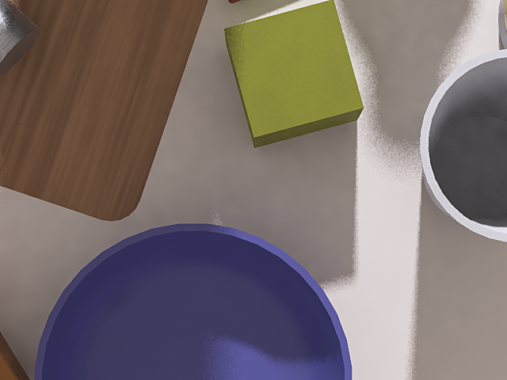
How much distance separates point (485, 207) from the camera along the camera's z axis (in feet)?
2.288

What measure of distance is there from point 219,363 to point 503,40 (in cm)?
18.1

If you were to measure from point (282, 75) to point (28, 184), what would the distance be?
122 mm

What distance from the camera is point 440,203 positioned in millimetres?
601

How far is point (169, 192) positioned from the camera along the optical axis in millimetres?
702

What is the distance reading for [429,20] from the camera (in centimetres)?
70.7

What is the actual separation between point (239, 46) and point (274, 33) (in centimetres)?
1.5

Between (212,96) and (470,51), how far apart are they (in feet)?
0.364

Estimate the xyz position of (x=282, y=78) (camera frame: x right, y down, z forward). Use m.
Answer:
(0.011, -0.044, 0.660)

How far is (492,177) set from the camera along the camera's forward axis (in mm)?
698

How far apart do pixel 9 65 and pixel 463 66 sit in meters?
0.202

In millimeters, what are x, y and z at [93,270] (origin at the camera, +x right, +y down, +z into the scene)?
(-64, 32, 669)

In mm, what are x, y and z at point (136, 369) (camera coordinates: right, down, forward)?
(-49, 75, 693)

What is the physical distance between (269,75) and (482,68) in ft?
0.298

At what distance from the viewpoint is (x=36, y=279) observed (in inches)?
27.56

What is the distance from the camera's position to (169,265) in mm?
687

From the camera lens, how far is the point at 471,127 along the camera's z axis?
0.700m

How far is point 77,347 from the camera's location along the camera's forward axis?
683mm
